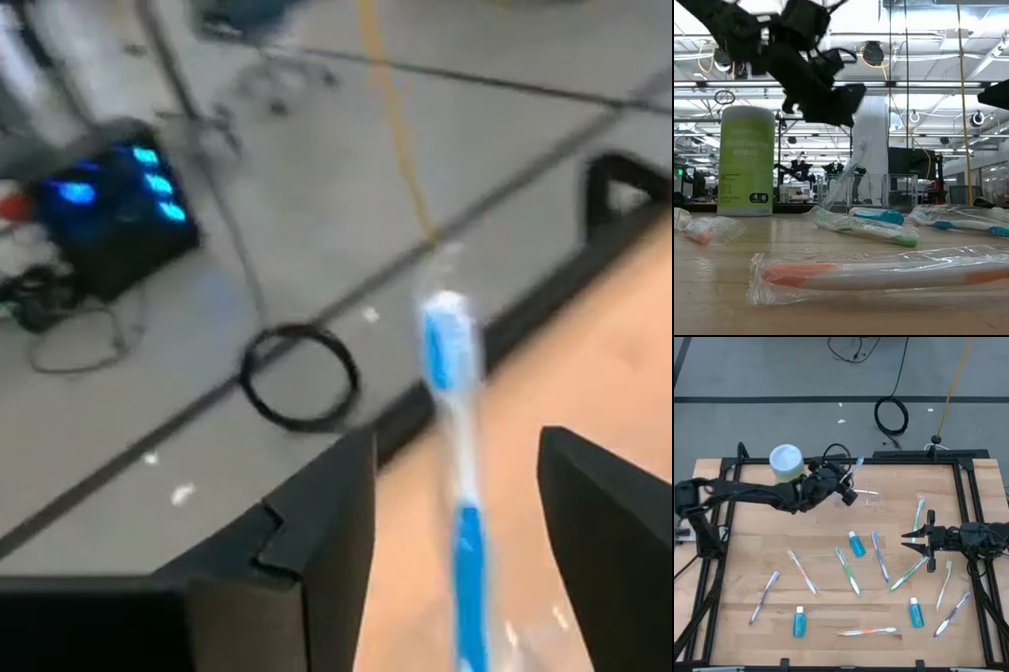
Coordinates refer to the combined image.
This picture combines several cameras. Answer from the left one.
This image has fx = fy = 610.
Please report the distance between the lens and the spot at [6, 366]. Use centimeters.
Around 214.5 cm
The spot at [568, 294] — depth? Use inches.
Around 14.9 in
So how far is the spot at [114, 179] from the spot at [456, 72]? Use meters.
Around 1.875 m
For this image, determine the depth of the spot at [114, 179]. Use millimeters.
Around 2130 mm
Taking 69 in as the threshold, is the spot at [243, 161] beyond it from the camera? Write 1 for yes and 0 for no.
1
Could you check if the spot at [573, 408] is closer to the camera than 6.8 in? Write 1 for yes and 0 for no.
0
